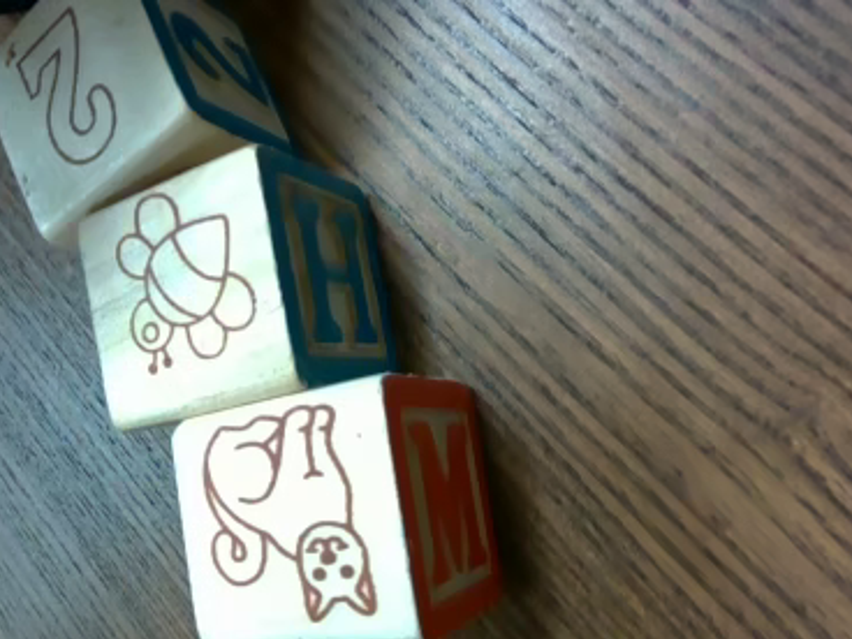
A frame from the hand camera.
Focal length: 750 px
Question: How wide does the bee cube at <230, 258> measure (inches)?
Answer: 1.6

